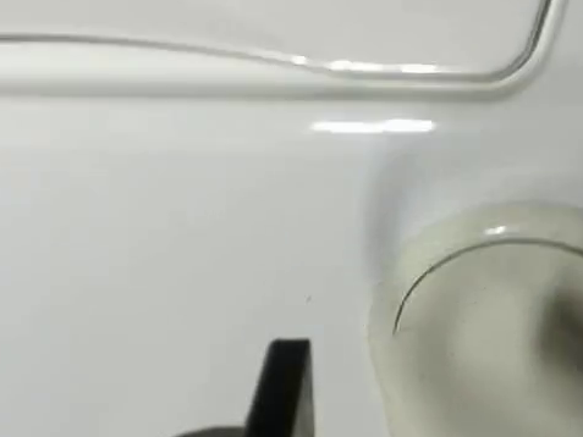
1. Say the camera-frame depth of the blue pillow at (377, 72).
not visible
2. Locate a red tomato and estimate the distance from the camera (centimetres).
red tomato not found
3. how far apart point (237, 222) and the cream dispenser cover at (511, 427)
18 centimetres
